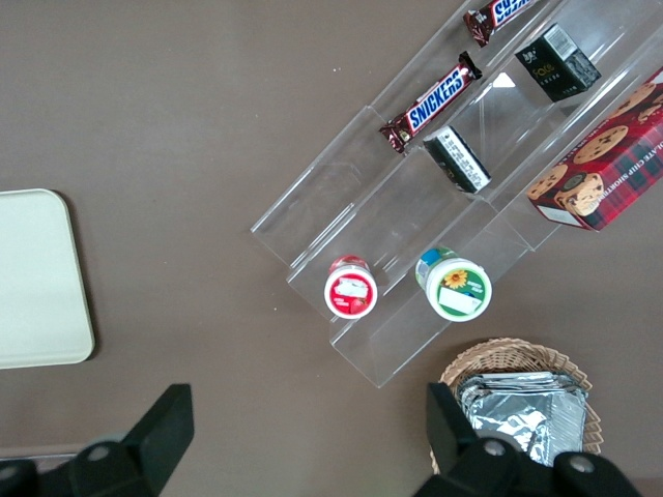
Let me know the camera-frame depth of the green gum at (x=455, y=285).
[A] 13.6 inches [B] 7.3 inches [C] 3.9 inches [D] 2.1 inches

[A] 13.6 inches

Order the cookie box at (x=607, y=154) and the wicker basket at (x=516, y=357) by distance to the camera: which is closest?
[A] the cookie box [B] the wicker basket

[A] the cookie box

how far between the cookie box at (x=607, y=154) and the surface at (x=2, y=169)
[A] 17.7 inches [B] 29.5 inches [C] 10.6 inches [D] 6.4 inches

[B] 29.5 inches

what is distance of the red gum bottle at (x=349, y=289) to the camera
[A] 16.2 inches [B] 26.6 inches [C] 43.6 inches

[A] 16.2 inches

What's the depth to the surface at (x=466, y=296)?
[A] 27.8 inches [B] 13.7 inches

[B] 13.7 inches

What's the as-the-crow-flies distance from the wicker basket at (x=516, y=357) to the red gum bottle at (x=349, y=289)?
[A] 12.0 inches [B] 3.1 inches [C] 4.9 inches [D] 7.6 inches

[A] 12.0 inches

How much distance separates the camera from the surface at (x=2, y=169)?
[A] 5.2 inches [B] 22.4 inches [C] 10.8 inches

[B] 22.4 inches

